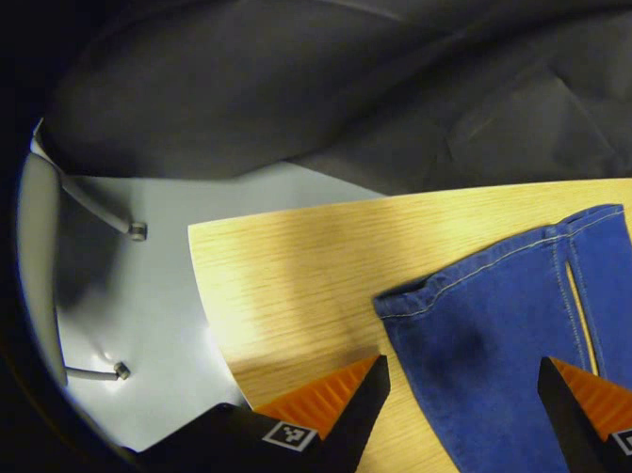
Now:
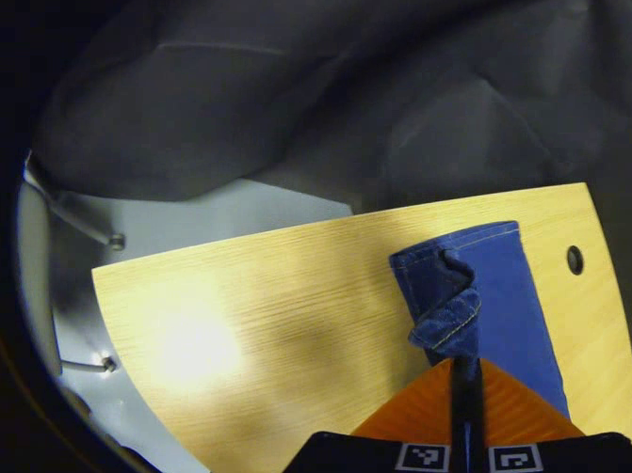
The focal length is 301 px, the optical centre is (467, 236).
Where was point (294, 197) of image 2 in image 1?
[338, 185]
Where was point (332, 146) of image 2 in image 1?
[392, 134]
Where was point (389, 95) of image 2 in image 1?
[466, 85]
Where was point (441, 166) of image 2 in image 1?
[506, 159]
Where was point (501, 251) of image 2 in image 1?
[612, 230]
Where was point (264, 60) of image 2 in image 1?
[381, 25]
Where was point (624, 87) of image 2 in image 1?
out of view
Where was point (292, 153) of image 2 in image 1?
[347, 139]
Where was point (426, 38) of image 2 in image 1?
[523, 34]
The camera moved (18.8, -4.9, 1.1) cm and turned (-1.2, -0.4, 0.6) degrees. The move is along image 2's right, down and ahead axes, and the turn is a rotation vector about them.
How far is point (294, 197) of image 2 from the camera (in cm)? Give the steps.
Same point in image 1: (338, 185)
Lens distortion: too large to triangulate
Depth ≈ 99.6 cm
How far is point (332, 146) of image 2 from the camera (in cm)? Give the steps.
Same point in image 1: (392, 134)
Lens distortion: too large to triangulate
Depth ≈ 81.2 cm
